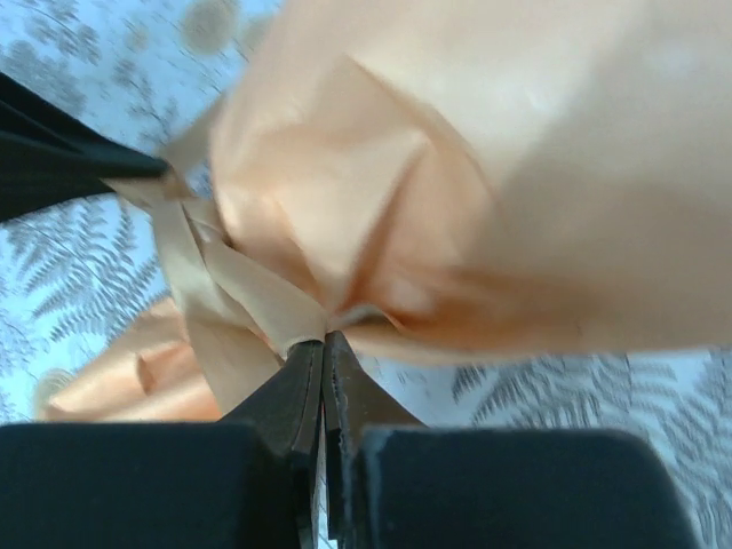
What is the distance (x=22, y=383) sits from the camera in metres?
0.28

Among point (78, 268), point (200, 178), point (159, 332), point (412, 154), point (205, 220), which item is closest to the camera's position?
point (412, 154)

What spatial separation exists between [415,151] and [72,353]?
24.6 cm

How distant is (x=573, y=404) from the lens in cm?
19.5

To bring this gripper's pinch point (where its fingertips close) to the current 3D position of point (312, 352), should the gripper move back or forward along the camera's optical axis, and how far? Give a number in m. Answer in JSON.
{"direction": "back", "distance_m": 0.031}

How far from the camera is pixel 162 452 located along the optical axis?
31 millimetres

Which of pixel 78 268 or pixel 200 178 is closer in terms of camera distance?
pixel 200 178

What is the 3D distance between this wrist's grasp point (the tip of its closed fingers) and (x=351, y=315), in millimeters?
17

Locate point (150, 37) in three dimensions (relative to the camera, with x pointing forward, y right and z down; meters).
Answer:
(0.290, -0.131, -0.144)

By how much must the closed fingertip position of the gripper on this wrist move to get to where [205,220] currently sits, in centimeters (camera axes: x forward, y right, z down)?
(2.4, -4.5, -3.9)

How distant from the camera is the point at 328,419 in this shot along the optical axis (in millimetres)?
85

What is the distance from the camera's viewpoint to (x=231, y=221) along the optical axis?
0.548 feet

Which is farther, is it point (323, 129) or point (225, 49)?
point (225, 49)

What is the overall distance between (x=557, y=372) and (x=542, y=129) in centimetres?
11.3

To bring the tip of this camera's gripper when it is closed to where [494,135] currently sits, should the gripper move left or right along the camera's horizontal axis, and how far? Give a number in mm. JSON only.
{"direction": "right", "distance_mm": 43}

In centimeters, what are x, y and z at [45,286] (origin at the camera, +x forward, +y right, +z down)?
(28.9, -19.8, 0.7)

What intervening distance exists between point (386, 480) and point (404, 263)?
12.1cm

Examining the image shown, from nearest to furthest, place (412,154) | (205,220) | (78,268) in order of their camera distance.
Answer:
(412,154), (205,220), (78,268)

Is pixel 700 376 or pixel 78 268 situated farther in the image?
pixel 78 268

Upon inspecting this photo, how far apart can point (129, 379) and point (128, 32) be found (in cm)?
22.4

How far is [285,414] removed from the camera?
0.08 meters

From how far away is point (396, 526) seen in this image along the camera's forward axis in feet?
0.10

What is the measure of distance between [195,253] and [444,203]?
0.09 meters

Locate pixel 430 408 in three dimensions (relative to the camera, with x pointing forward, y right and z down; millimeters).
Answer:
(210, 27, 57)

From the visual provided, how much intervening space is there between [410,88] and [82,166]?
0.444 ft

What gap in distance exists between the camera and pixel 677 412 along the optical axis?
0.18 metres

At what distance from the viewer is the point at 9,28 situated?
0.34 meters
